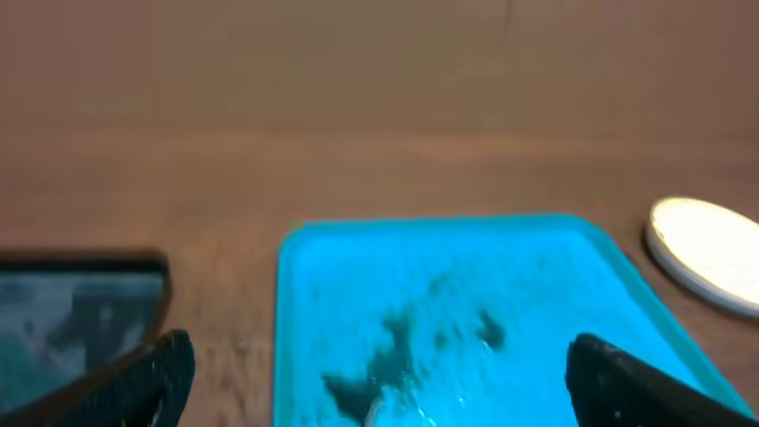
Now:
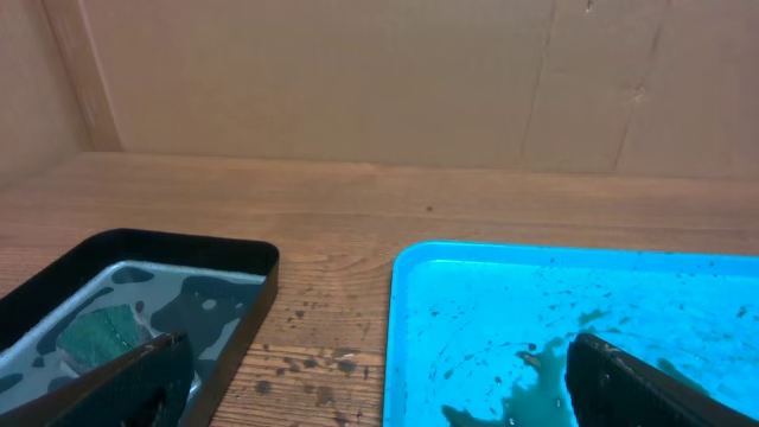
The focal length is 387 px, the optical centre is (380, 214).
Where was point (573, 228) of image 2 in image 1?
[434, 196]
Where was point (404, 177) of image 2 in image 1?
[288, 148]
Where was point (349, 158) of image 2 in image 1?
[231, 127]
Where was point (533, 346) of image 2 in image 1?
[393, 314]
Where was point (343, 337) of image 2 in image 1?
[238, 327]
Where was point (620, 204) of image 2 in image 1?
[475, 167]
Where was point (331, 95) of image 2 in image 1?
[203, 66]
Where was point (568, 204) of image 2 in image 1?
[433, 170]
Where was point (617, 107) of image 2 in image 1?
[475, 77]
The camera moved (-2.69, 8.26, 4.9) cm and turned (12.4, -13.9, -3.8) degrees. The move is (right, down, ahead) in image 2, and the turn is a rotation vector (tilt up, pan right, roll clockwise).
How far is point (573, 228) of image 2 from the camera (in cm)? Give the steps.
Match in image 1: (434, 196)
Lens distortion: small
With the camera's turn undone = (434, 196) rotated by (-12.4, 13.9, 3.8) degrees = (535, 290)
Shift in y = 290 - 228 = 62 px
Pixels from centre = 290 - 214 = 76 px
Depth = (focal length * move down - pixels from centre * move ahead) / shift = (387 * 8.26 - 76 * 4.9) / 62 = (3196.62 - 372.4) / 62 = 2824.22 / 62 = 45.6 cm
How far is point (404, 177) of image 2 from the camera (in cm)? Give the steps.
Match in image 1: (288, 148)
Lens distortion: small
With the camera's turn undone = (288, 148) rotated by (-12.4, 13.9, 3.8) degrees = (386, 231)
Shift in y = 231 - 177 = 54 px
Pixels from centre = 231 - 214 = 17 px
Depth = (focal length * move down - pixels from centre * move ahead) / shift = (387 * 8.26 - 17 * 4.9) / 54 = (3196.62 - 83.3) / 54 = 3113.32 / 54 = 57.7 cm
